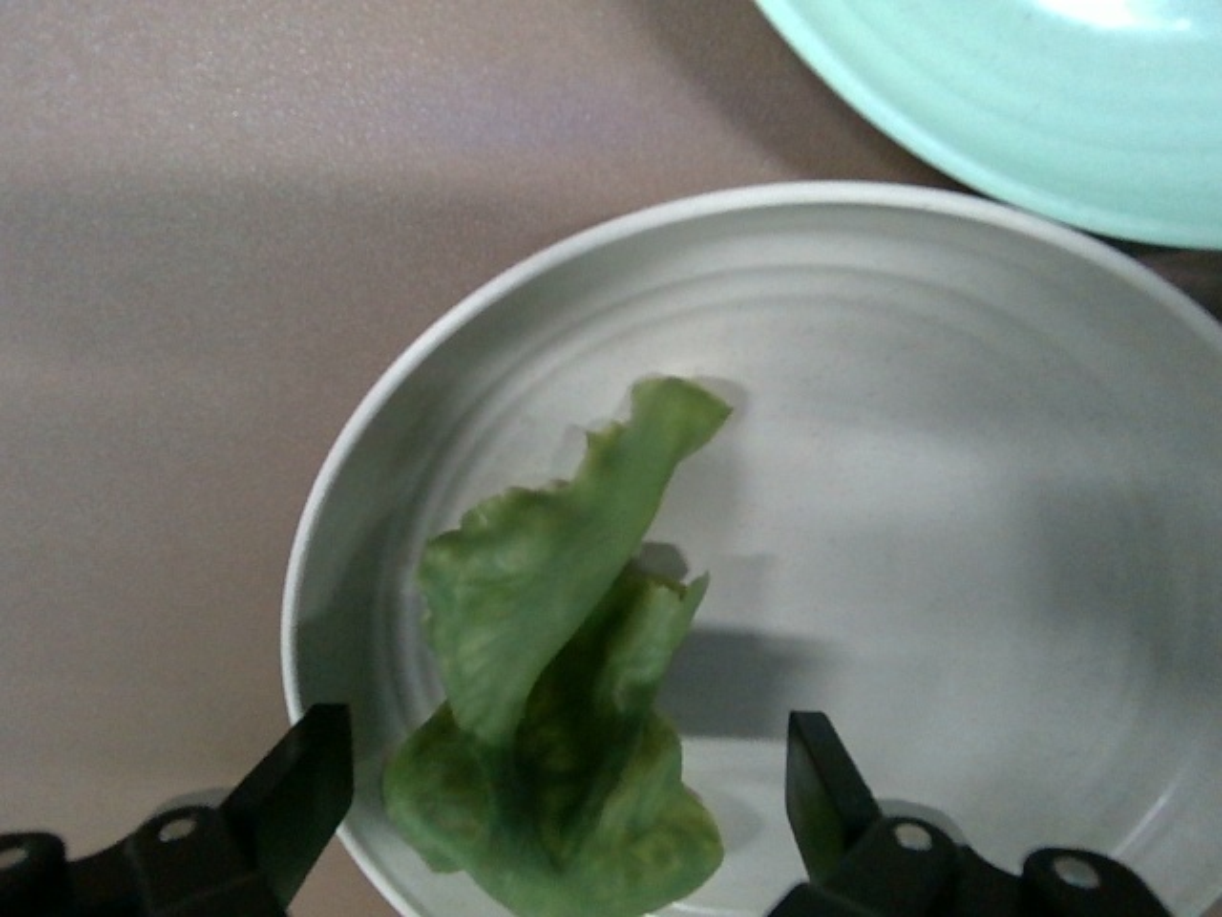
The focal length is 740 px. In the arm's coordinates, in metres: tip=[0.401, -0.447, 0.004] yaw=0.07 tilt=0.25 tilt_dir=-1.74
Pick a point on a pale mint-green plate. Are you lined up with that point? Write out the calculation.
Pale mint-green plate: at (1075, 109)
Spot straight below the gripper: (570, 746)
Gap right in the image ≈ 0.085 m
Gap up in the image ≈ 0.126 m
Image right, in the arm's axes = (cos(yaw), sin(yaw)) = (cos(0.07), sin(0.07)) = (0.998, 0.070)
Image up, in the arm's axes = (-sin(yaw), cos(yaw)) = (-0.070, 0.998)
Move = gap right * image right + gap up * image up = 0.085 * (0.998, 0.070) + 0.126 * (-0.070, 0.998) = (0.076, 0.132) m
Goal = tip + move = (0.401, -0.447) + (0.076, 0.132) = (0.477, -0.315) m
Distance to move = sqrt(0.076^2 + 0.132^2) = 0.152 m
Lined up (within 0.02 m)? 0.152 >= 0.02, so no
